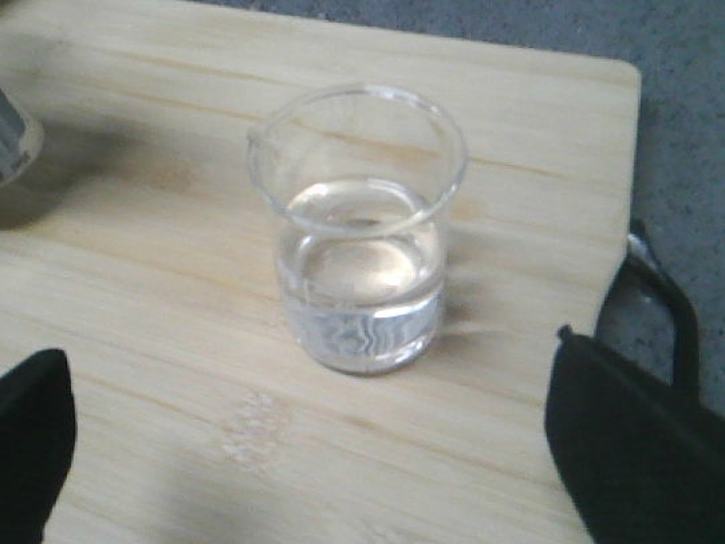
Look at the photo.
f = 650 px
Checking alignment with the cutting board at (125, 257): does the arm go left or right? -> Left
how much further forward from the fingertips to the cutting board at (125, 257)
A rough figure will do. -> 9 cm
